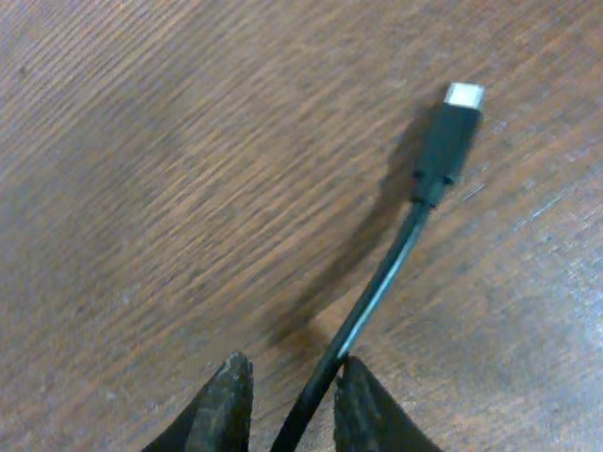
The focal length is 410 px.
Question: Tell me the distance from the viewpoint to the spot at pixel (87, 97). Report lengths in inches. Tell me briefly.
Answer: The spot at pixel (87, 97) sits 5.1 inches from the camera.

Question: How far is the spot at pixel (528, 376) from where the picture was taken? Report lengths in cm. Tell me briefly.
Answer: The spot at pixel (528, 376) sits 9.7 centimeters from the camera.

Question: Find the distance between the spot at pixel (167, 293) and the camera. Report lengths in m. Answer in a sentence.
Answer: The spot at pixel (167, 293) lies at roughly 0.119 meters from the camera.

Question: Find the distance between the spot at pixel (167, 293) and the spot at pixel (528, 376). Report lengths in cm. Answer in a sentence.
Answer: Taking depth into account, the spot at pixel (167, 293) and the spot at pixel (528, 376) are 9.7 centimeters apart.

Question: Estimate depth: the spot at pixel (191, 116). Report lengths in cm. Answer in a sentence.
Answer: From where the picture was taken, the spot at pixel (191, 116) is about 12.1 centimeters away.

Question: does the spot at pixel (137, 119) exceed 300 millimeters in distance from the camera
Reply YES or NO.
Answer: NO

